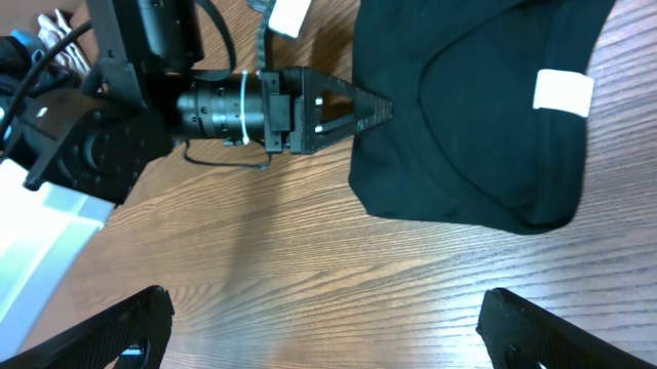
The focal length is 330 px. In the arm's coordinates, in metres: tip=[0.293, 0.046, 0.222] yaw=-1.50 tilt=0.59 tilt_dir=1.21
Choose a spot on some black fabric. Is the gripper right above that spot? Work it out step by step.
Black fabric: pixel (473, 159)
Going straight down, the gripper lands at: (462, 182)
Offset right in the picture ≈ 0.006 m
Offset up in the picture ≈ 0.020 m
Picture right, in the arm's axes = (cos(yaw), sin(yaw)) = (cos(-1.50), sin(-1.50)) = (0.071, -0.997)
Picture up, in the arm's axes = (-sin(yaw), cos(yaw)) = (0.997, 0.071)
Move = offset right * picture right + offset up * picture up = 0.006 * (0.071, -0.997) + 0.020 * (0.997, 0.071) = (0.020, -0.005) m
New position = tip + move = (0.293, 0.046) + (0.020, -0.005) = (0.313, 0.041) m
Length of the move = sqrt(0.020^2 + (-0.005)^2) = 0.021 m
Lined up (within 0.02 m)? 0.021 >= 0.02, so no
